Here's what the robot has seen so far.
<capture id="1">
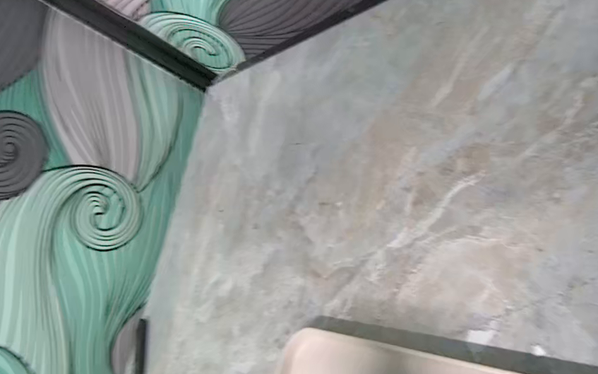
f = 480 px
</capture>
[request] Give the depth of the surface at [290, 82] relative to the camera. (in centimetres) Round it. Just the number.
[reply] 61
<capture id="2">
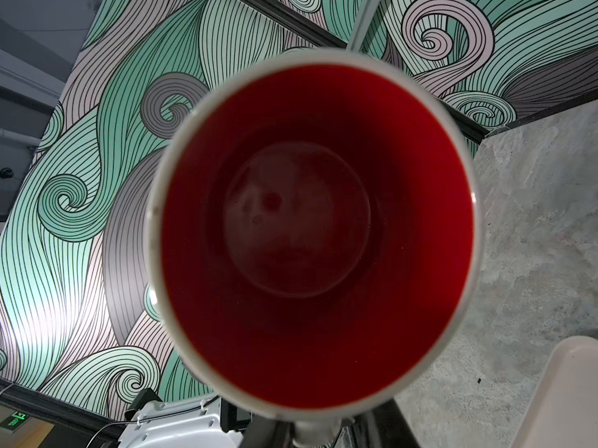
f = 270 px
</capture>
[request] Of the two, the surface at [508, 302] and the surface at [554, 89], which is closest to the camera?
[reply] surface at [508, 302]
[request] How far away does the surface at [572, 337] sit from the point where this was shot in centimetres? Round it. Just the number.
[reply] 28
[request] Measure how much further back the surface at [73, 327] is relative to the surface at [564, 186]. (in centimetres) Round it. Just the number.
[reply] 34
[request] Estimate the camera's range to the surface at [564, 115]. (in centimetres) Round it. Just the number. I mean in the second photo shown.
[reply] 43
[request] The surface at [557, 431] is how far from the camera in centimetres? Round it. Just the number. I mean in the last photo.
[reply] 27
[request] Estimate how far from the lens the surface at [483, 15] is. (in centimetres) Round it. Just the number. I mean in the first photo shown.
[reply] 40
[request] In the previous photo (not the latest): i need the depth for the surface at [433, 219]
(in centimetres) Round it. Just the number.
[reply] 36
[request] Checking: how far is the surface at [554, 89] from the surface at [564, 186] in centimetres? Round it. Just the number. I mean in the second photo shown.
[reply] 20
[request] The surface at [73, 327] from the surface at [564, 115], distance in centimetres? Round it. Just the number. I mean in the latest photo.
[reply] 112
